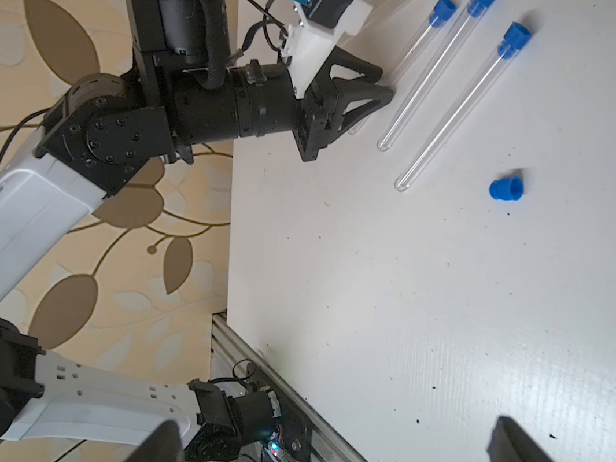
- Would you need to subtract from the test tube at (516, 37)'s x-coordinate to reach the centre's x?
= yes
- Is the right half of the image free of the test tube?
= no
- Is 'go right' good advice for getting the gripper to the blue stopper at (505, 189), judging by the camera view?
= yes
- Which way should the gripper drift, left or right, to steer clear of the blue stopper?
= left
